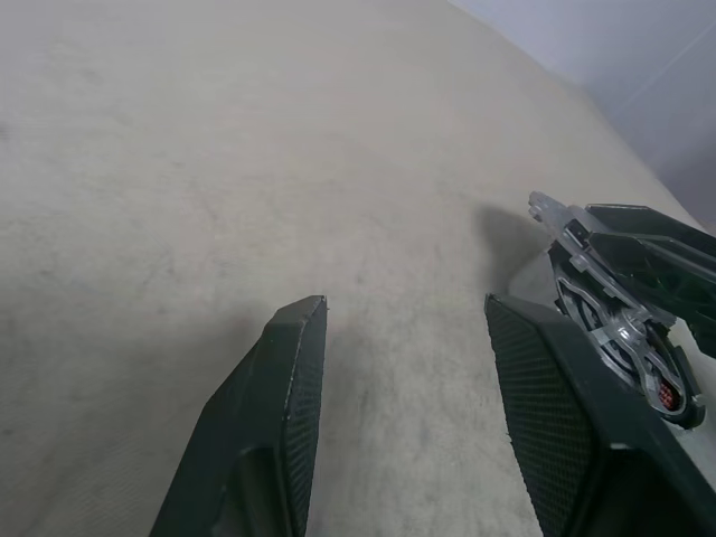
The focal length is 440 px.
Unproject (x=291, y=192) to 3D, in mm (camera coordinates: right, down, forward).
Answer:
(-26, -29, 169)

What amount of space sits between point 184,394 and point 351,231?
0.092 metres

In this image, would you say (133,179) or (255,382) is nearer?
(255,382)

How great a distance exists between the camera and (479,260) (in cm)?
20.9

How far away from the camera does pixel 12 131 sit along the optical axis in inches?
5.14

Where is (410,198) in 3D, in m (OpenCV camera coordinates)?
(0.024, -0.034, 0.213)

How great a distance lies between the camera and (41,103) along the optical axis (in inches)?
5.59

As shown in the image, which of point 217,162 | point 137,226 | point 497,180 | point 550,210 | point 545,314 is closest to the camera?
point 545,314

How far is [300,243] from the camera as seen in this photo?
15.5cm

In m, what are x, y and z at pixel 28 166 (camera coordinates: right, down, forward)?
(-0.095, -0.029, 0.124)

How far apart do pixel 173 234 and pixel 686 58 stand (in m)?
1.036

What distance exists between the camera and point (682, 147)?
86.5cm

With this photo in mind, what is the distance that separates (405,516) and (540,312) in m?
0.066

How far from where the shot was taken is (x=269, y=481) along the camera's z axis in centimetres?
6.2

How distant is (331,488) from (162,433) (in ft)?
0.137

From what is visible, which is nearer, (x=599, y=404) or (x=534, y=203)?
(x=599, y=404)

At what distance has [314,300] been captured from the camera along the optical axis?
0.358 feet

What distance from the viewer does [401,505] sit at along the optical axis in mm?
113

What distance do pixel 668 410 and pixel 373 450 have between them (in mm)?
137

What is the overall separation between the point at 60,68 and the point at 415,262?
0.494 feet

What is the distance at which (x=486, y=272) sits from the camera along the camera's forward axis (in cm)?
20.7

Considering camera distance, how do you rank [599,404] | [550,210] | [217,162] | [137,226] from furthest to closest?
[550,210] > [217,162] > [137,226] > [599,404]

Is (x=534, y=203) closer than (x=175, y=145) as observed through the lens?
No
